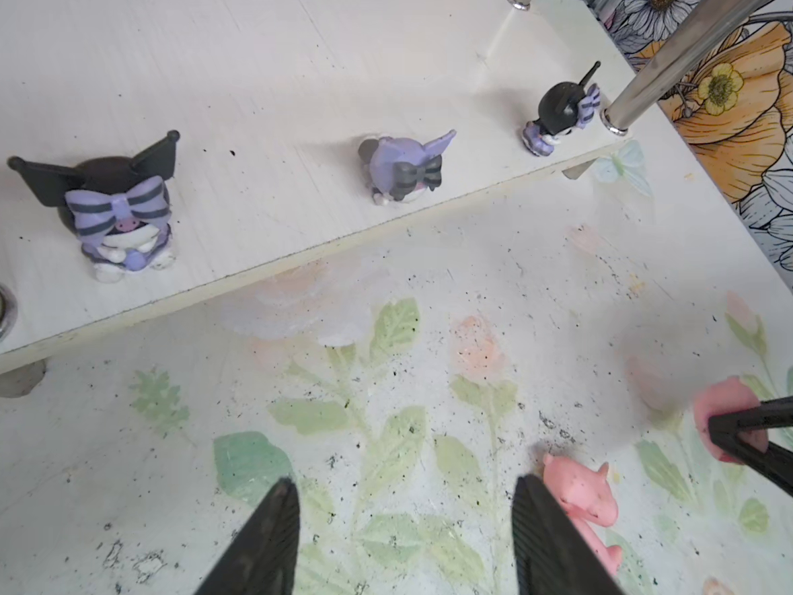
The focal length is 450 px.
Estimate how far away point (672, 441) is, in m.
0.36
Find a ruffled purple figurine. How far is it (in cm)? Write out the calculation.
Pixel: (401, 163)
Endpoints: (406, 138), (412, 196)
Span in pixels = √((412 − 406)² + (196 − 138)²) = 58 px
Real span ≈ 3.1 cm
Depth = focal length × real span ÷ span in pixels = 450 × 3.1 ÷ 58 = 24.1 cm
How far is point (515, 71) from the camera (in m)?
0.40
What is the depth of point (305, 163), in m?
0.26
